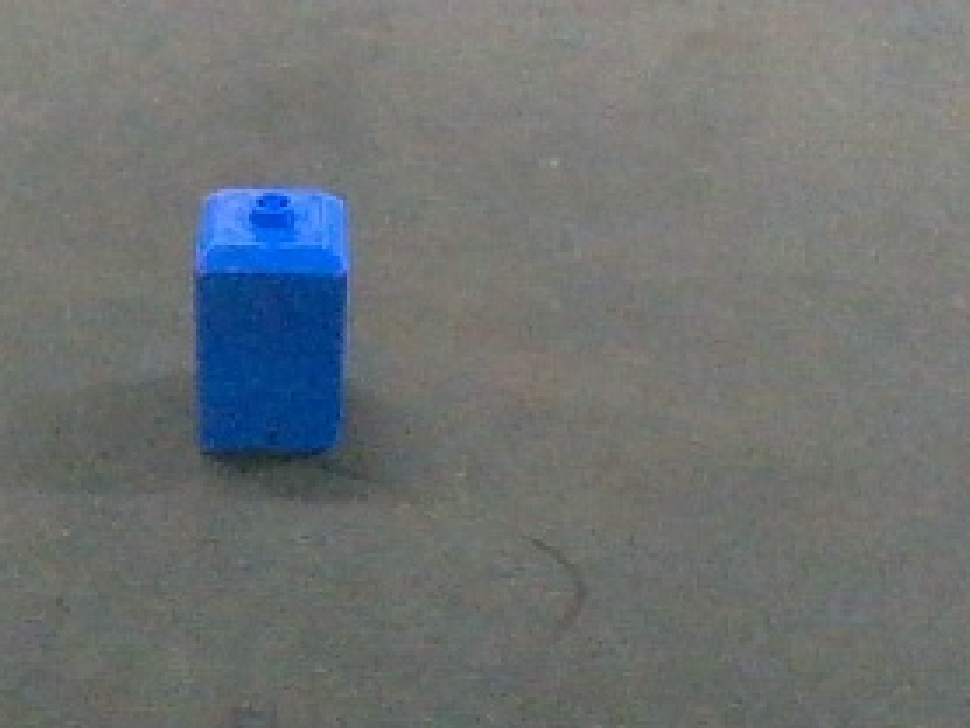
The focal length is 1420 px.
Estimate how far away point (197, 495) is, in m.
0.433
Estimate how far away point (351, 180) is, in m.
0.622
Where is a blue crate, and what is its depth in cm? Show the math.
Position in the image: (271, 260)
Endpoints: (271, 190), (271, 453)
Size in pixels = 453 − 190 = 263 px
Real size ≈ 8.3 cm
Distance = focal length × real size / size in pixels = 1420 × 8.3 / 263 = 44.8 cm
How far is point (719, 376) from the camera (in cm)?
50.4
